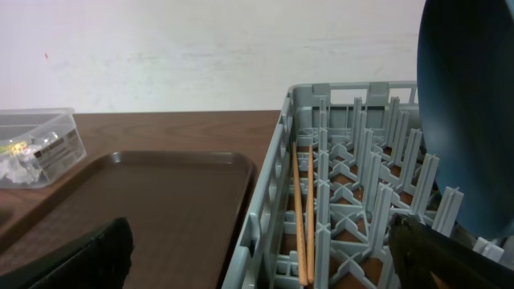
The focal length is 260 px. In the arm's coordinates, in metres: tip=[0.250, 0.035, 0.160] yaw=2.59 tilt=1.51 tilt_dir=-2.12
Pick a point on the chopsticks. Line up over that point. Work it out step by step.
Chopsticks: pixel (311, 210)
Going straight down, the gripper lands: below the image
Offset right in the image ≈ 0.049 m
Offset up in the image ≈ 0.172 m
Image right, in the arm's axes = (cos(yaw), sin(yaw)) = (cos(2.59), sin(2.59)) = (-0.852, 0.524)
Image up, in the arm's axes = (-sin(yaw), cos(yaw)) = (-0.524, -0.852)
Move = offset right × image right + offset up × image up = 0.049 × (-0.852, 0.524) + 0.172 × (-0.524, -0.852) = (-0.132, -0.121) m
Target = tip + move = (0.250, 0.035) + (-0.132, -0.121) = (0.118, -0.086) m
Distance to move = √((-0.132)² + (-0.121)²) = 0.179 m
Lined up to begin with (within 0.02 m)? 0.179 ≥ 0.02, so no
